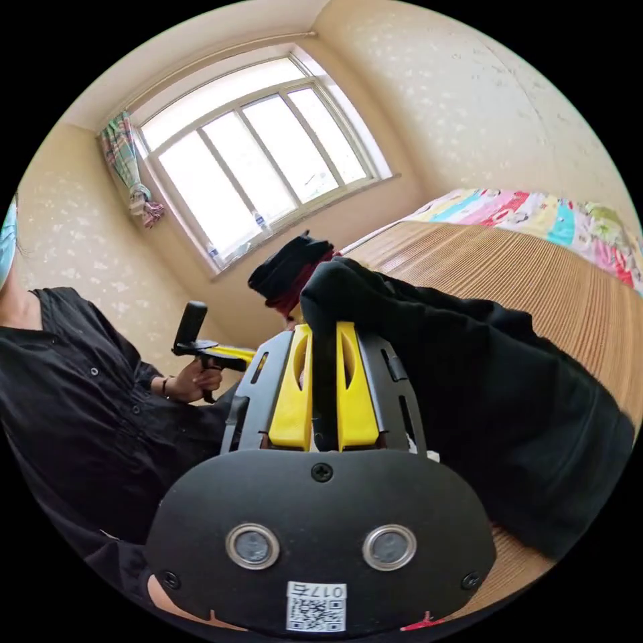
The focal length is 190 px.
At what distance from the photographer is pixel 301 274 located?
1.999ft

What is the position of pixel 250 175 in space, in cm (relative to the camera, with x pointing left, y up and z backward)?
(56.3, 120.9, -114.6)

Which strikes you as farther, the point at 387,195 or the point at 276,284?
the point at 387,195

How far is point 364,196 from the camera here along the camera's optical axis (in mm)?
1297

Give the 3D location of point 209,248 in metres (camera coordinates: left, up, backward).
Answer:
(0.884, 0.620, -1.252)

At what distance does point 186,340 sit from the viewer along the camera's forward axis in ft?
1.14

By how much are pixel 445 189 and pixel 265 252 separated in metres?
1.64

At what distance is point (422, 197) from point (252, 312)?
1.90m

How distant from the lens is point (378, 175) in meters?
1.36

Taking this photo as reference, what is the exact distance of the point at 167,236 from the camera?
3.282 feet

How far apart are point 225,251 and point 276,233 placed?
0.45m

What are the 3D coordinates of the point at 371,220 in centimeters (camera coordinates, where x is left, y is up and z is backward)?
(-41.7, 89.2, -139.2)

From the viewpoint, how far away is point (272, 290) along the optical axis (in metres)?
0.62

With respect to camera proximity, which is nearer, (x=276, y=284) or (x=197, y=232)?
(x=276, y=284)

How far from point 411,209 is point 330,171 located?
80.5 cm

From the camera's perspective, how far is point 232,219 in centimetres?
126.0

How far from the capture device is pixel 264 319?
1536 mm

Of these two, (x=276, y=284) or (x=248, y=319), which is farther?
(x=248, y=319)

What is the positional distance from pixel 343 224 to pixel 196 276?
1.22 metres

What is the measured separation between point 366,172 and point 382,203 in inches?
16.17

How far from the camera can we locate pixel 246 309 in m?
1.46
